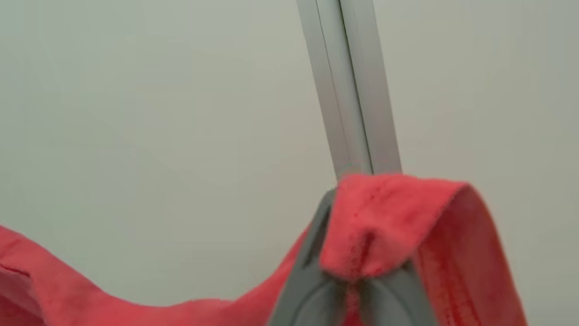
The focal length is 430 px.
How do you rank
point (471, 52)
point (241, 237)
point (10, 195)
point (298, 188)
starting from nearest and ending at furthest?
point (471, 52) → point (298, 188) → point (241, 237) → point (10, 195)

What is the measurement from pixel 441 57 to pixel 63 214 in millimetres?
500

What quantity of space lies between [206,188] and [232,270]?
9.9 centimetres

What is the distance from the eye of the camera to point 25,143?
1.924ft

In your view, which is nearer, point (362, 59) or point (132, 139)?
point (362, 59)

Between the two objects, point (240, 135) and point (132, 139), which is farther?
point (132, 139)

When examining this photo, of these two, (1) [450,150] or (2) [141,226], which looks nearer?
(1) [450,150]

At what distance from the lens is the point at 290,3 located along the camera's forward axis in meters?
0.404

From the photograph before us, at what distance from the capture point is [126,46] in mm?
488

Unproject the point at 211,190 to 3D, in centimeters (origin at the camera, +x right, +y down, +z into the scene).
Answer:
(-8.4, 3.0, 48.7)

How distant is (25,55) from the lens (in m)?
0.551

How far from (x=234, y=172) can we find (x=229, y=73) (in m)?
0.101

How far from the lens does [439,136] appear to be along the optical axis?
0.370 meters

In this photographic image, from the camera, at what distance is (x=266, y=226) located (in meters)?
0.470

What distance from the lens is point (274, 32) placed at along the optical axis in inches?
16.34

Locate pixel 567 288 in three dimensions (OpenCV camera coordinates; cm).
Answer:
(25.1, 11.4, 35.3)

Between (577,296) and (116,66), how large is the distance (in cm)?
52.1

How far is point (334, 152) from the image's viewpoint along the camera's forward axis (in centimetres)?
42.2

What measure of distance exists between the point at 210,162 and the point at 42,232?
295 millimetres

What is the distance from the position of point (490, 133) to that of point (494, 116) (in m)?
0.015

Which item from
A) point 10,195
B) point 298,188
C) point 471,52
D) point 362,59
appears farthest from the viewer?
point 10,195

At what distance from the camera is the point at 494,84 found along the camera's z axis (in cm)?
34.1

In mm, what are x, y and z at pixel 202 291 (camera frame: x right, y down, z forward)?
(-103, 153, 529)
